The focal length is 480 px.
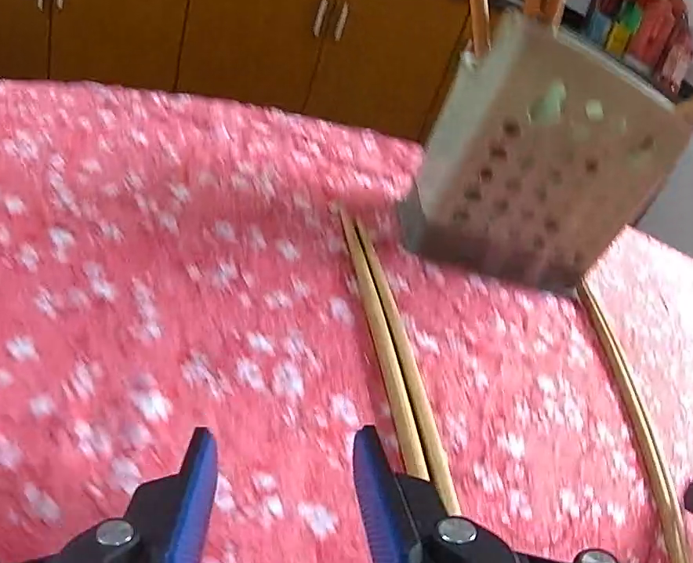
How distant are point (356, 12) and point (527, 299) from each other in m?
1.15

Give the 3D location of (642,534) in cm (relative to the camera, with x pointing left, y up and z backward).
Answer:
(-14.6, -11.3, -17.4)

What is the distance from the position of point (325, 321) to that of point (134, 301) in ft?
0.26

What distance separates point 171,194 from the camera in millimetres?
237

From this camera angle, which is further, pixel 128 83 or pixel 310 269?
pixel 128 83

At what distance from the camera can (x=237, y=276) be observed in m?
0.21

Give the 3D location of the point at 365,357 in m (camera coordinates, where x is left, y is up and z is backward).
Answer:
(-0.008, -0.031, -0.198)

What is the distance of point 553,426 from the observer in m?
0.20

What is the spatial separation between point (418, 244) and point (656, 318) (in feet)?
0.75

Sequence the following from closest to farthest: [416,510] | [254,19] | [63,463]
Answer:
[416,510] → [63,463] → [254,19]

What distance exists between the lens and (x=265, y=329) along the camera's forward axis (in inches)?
7.50

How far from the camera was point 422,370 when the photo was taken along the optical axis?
0.668 ft

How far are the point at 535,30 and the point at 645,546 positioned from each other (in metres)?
0.23

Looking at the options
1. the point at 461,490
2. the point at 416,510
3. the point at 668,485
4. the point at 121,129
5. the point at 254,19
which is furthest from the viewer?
the point at 254,19

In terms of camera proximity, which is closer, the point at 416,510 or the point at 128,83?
the point at 416,510

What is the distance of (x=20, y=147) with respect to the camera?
228 millimetres

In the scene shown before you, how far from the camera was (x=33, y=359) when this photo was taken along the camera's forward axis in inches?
5.63

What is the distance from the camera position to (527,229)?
0.843ft

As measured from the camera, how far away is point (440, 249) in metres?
0.26

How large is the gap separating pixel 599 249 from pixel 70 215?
29.6 centimetres

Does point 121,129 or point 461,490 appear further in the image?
point 121,129

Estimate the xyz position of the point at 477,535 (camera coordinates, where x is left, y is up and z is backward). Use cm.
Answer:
(-2.4, -4.3, -7.3)

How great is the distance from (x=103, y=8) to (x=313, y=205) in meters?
1.15
